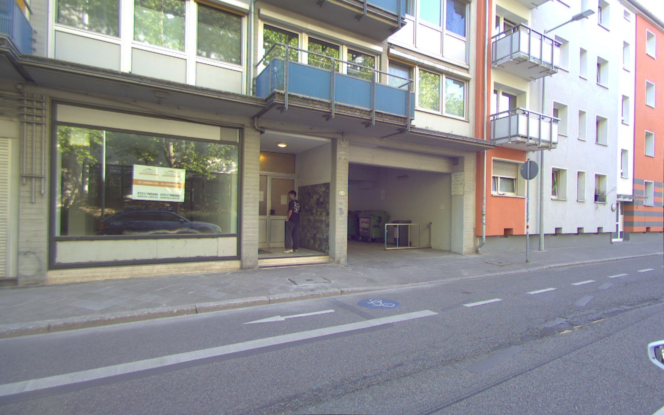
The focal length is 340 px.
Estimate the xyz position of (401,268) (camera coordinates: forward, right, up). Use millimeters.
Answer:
(8874, 1746, -1475)

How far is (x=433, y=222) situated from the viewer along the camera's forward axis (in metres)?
13.5

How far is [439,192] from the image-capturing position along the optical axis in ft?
43.4

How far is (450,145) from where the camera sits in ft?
38.2

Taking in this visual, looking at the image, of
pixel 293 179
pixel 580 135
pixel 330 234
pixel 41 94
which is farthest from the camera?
pixel 580 135

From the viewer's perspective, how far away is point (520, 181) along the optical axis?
13.7 metres

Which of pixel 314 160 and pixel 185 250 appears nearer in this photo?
pixel 185 250

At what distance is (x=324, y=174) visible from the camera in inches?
388

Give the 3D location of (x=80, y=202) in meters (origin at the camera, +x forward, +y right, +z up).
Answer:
(10.81, -8.05, 0.22)

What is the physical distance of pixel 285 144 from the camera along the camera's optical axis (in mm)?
10496

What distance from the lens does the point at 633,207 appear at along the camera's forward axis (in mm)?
18985

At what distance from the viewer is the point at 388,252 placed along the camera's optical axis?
36.3ft

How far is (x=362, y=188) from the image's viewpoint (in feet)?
57.7

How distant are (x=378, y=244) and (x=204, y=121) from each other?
820 cm

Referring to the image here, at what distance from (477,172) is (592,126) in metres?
9.91

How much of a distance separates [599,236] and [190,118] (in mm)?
19679

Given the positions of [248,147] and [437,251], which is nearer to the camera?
[248,147]

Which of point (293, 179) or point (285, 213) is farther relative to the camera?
point (293, 179)

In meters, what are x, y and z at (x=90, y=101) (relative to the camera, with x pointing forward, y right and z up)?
(6.72, -4.82, 2.06)

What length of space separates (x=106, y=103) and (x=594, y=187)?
2044 cm

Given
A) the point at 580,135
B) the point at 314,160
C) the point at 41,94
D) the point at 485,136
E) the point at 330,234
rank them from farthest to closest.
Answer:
the point at 580,135
the point at 485,136
the point at 314,160
the point at 330,234
the point at 41,94

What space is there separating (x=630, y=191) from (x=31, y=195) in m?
25.2

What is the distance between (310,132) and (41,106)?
5529mm
